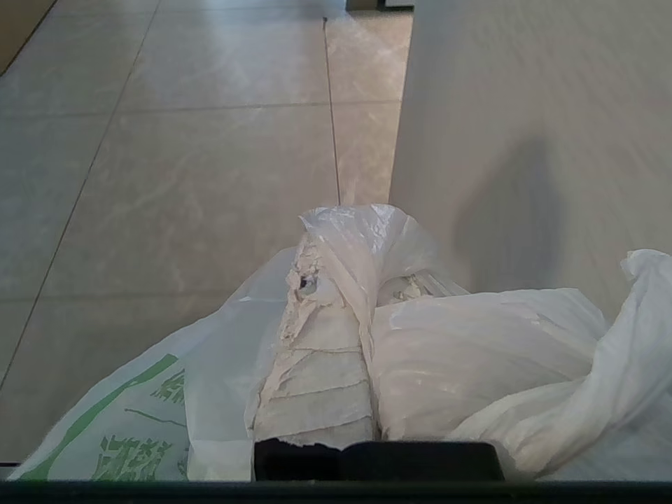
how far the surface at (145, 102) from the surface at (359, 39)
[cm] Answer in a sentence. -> The segment joining the surface at (145, 102) and the surface at (359, 39) has a length of 70.5 cm.
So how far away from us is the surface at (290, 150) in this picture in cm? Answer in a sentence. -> The z-distance from the camera to the surface at (290, 150) is 112.3 cm.
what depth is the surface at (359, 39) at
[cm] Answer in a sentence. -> The z-distance from the camera to the surface at (359, 39) is 146.6 cm.
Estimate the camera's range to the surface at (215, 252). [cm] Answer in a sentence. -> Looking through the camera, the surface at (215, 252) is about 92.0 cm away.
